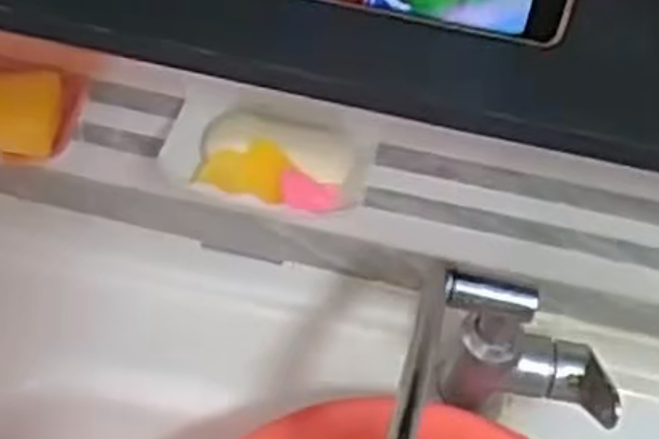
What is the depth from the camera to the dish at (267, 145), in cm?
63.3
